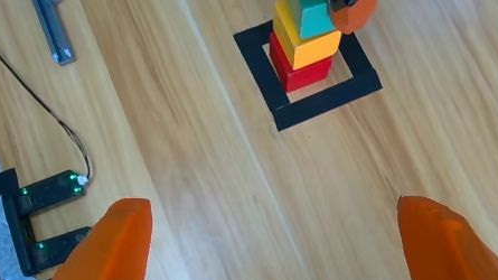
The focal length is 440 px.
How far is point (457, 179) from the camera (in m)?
0.38
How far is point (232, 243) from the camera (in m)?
0.38
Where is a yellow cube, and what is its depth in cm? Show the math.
Location: (304, 53)
Edges: (273, 24), (328, 56)
Size in the image = sqrt((328 - 273)^2 + (56 - 24)^2) = 64 px
Physical size: about 5.0 cm
Distance = focal length * physical size / size in the image = 440 * 5.0 / 64 = 34.4 cm
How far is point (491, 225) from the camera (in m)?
0.37
